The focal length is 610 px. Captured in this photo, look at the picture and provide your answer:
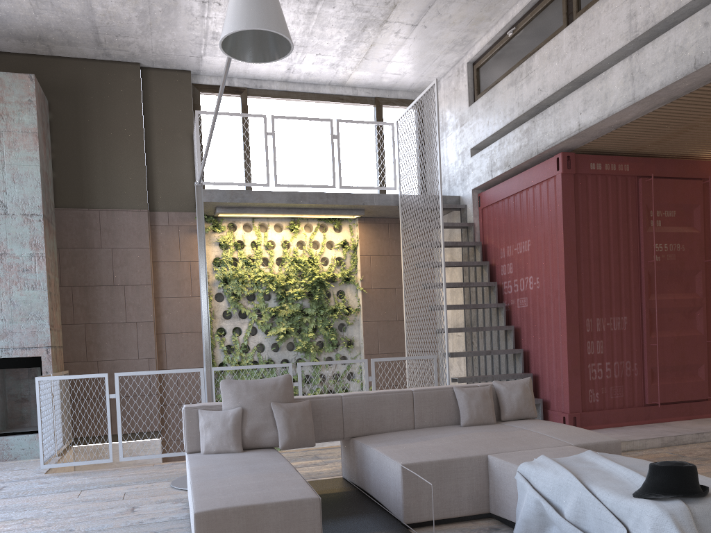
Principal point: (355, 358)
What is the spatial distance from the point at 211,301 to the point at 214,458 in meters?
4.90

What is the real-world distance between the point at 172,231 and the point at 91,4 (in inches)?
110

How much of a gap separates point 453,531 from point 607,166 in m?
4.97

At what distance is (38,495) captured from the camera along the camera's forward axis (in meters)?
5.34

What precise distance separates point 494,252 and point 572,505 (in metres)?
5.62

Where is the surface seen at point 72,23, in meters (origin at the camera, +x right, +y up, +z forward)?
(-3.34, 3.96, 7.19)

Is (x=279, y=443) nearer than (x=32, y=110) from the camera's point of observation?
Yes

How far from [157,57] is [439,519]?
729 centimetres

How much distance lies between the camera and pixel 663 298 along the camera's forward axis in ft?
23.3

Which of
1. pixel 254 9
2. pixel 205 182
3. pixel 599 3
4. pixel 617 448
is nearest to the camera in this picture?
pixel 254 9

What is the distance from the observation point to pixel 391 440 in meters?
4.69

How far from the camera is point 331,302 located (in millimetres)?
9321

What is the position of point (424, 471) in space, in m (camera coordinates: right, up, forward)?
(0.44, -0.73, 3.92)

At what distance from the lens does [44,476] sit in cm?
617

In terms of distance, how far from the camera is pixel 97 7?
6.88 meters

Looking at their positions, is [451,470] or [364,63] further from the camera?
[364,63]

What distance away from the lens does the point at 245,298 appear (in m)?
8.95

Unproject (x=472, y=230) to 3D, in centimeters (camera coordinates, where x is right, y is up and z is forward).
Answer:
(164, 179, 852)

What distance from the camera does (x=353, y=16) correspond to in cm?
732

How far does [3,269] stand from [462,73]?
6516 mm

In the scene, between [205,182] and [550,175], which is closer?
[550,175]

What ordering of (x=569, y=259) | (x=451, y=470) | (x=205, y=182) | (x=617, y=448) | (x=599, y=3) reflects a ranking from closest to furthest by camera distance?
(x=451, y=470) → (x=617, y=448) → (x=599, y=3) → (x=569, y=259) → (x=205, y=182)

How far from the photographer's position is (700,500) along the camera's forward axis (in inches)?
106
